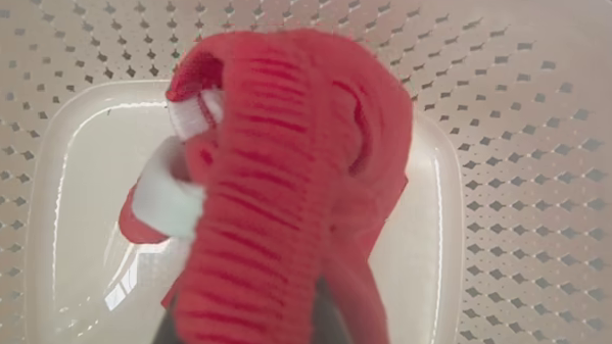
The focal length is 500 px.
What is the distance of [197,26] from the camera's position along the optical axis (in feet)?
0.78

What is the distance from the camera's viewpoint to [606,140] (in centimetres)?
23.2

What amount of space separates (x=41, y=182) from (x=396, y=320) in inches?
8.90

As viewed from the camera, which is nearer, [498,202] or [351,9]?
[351,9]

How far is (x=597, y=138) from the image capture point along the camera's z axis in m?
0.24

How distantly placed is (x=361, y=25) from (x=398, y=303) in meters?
0.18

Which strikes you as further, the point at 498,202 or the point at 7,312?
the point at 498,202

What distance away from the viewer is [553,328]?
257mm

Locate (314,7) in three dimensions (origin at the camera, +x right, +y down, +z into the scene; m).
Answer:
(0.003, -0.071, 0.222)

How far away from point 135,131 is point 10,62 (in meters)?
0.10

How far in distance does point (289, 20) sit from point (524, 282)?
0.19 metres

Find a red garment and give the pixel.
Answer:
(278, 155)

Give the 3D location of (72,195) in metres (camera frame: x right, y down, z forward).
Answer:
(-0.138, 0.014, 0.286)

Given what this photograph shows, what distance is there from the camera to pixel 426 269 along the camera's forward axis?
1.080ft

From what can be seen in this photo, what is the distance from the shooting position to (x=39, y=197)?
26.4cm

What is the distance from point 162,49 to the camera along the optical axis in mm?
258

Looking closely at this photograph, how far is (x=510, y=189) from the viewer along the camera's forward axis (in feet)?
0.96
